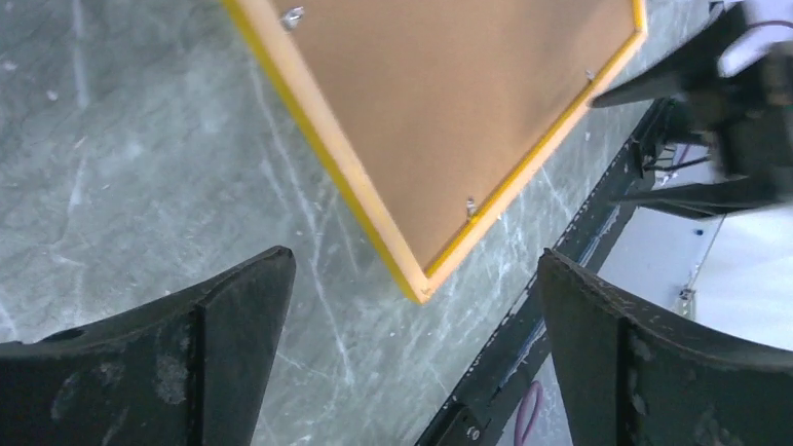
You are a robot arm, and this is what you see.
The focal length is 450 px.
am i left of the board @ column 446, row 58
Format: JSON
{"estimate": true}
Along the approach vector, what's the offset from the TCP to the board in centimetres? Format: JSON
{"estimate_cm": 21}
